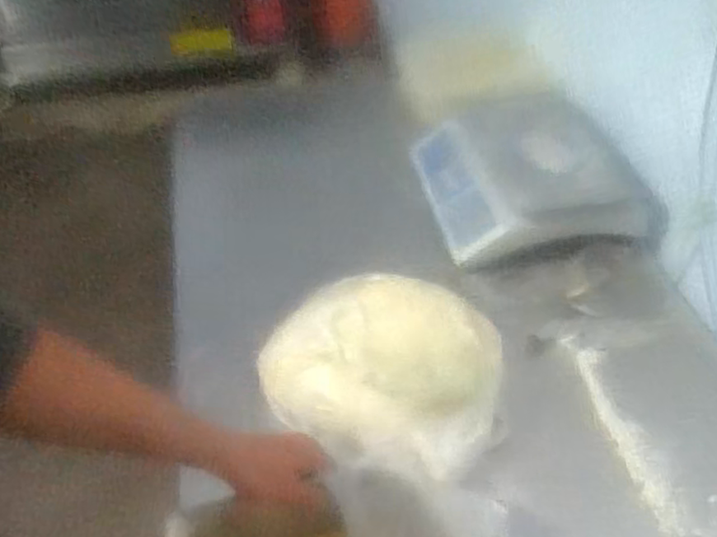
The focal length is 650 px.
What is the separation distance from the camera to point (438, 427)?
2.585 ft

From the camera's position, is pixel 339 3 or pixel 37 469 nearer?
pixel 339 3

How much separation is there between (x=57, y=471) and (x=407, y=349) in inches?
17.11

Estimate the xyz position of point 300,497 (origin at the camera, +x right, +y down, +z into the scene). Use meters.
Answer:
(-0.058, 0.227, 0.646)

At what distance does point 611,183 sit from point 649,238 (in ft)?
0.357

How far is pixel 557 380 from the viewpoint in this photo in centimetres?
91.6

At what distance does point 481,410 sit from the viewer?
80.0 cm

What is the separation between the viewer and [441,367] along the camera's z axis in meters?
0.824

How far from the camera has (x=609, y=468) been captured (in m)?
0.821

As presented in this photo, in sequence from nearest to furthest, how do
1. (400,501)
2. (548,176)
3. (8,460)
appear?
(8,460) → (400,501) → (548,176)

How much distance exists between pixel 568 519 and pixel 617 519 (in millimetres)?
63

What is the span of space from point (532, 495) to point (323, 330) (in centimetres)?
32.6

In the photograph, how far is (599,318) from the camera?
3.233ft

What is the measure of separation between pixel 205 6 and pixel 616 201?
0.817m

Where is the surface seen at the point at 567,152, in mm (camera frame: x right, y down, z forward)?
(358, -199, 1116)

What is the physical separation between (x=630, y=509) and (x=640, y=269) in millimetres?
395

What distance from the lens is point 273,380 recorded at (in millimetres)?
840

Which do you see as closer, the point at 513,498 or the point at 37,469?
the point at 37,469

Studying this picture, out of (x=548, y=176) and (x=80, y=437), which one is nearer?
(x=80, y=437)

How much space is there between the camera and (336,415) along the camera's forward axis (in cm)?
81.2

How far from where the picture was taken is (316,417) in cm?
81.6

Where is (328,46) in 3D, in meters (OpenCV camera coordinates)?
(-0.025, -0.183, 0.536)

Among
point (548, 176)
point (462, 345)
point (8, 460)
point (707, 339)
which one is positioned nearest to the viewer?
point (8, 460)
